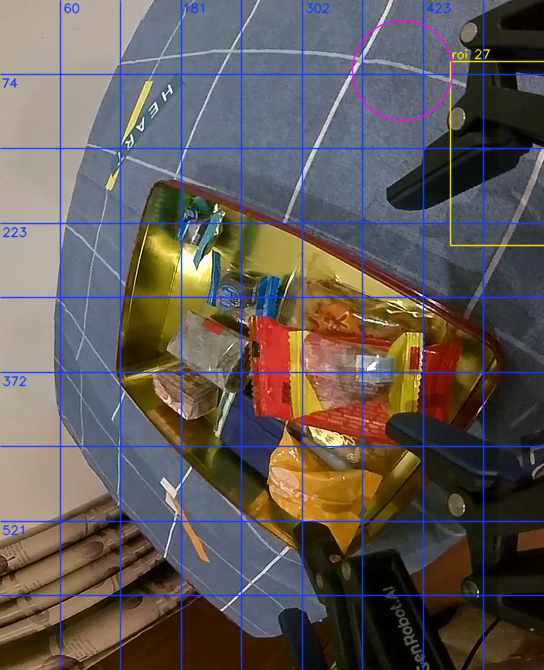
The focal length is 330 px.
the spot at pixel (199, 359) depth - 21.8 centimeters.
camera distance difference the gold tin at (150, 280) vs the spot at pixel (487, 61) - 20.3 centimeters.
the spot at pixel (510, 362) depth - 13.7 centimeters.
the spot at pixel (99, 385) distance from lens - 39.5 centimeters.
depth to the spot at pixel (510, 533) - 4.7 centimeters.
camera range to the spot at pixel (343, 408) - 16.1 centimeters.
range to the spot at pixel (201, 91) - 22.6 centimeters.
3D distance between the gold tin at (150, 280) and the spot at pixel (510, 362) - 25.5 centimeters.
